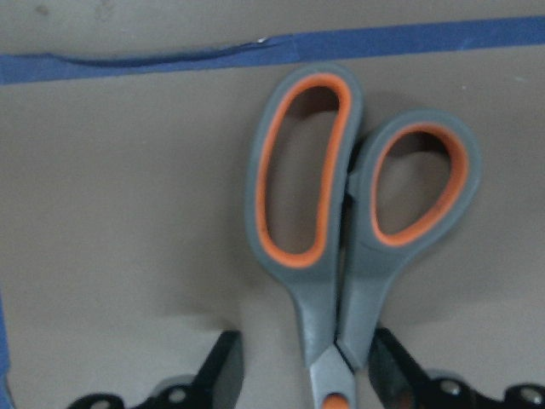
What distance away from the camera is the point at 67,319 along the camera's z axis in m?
0.149

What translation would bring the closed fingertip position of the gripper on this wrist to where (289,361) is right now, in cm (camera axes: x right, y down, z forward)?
(-0.6, 0.3, -0.7)

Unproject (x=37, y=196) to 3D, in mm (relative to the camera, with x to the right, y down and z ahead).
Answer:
(-86, -4, 144)

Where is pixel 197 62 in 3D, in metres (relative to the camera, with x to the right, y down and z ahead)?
(-0.027, -0.051, 0.141)

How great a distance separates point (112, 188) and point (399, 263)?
108 mm

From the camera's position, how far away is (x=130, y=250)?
0.483 ft

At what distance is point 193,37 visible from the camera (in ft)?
0.460

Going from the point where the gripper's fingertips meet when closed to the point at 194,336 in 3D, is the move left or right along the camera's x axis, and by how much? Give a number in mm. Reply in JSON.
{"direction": "left", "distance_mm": 42}

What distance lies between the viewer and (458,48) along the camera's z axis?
14.3 centimetres

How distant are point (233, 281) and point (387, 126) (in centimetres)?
7.9

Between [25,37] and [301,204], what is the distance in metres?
0.114

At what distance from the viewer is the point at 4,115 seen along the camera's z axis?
0.141 metres

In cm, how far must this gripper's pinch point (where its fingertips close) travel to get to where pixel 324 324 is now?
2.3

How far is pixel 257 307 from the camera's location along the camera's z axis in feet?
0.495

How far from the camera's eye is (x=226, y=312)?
15.1cm

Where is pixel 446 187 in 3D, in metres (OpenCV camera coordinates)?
(0.063, -0.007, 0.145)

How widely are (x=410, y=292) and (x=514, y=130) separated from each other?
72 mm

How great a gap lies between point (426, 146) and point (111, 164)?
0.116m

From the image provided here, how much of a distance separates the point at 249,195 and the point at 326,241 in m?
0.032

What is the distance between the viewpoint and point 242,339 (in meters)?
0.152

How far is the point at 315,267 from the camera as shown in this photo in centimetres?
14.0
